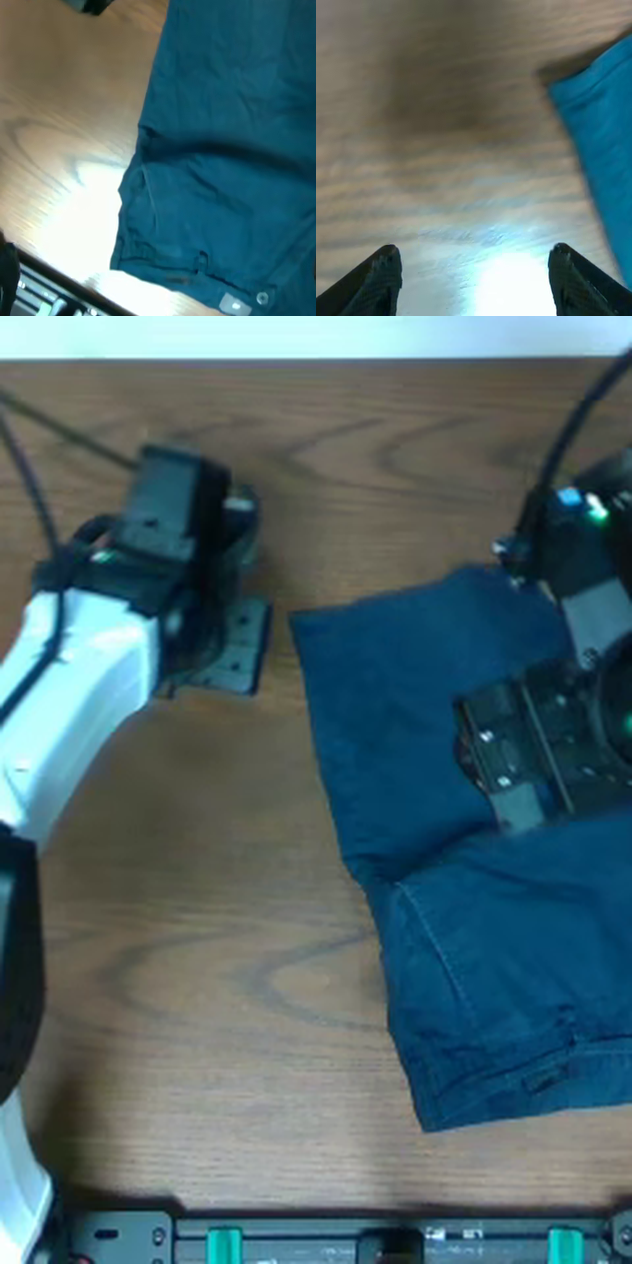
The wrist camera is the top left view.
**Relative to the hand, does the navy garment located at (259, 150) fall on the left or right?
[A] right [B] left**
A

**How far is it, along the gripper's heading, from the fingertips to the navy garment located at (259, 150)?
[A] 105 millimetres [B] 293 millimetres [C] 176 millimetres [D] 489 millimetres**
B

